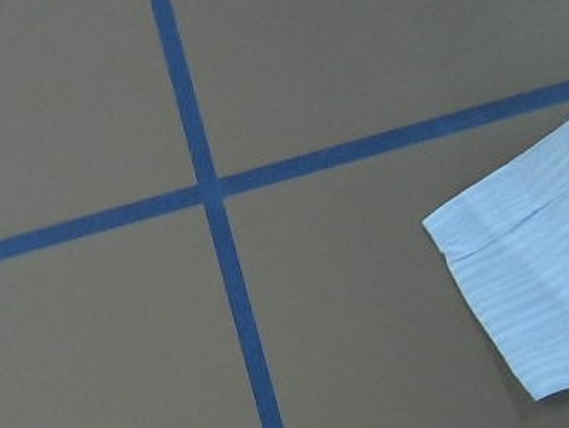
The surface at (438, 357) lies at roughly 389 millimeters from the camera.
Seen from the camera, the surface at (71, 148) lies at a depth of 406 millimeters.
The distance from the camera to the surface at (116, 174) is 403 millimeters.
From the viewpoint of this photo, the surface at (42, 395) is 381 millimeters away.
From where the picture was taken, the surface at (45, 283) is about 392 millimeters away.
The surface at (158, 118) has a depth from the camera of 409 millimeters.
